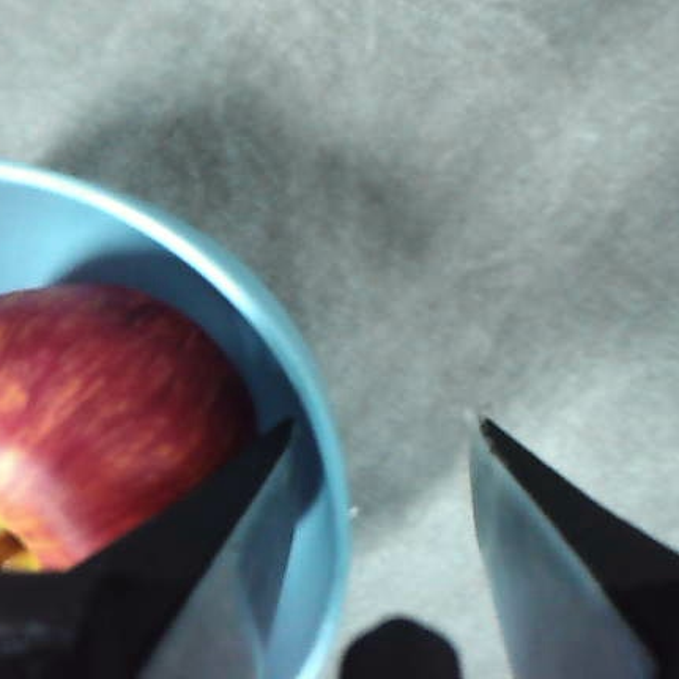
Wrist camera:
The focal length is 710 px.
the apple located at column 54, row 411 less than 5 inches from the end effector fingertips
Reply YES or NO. YES
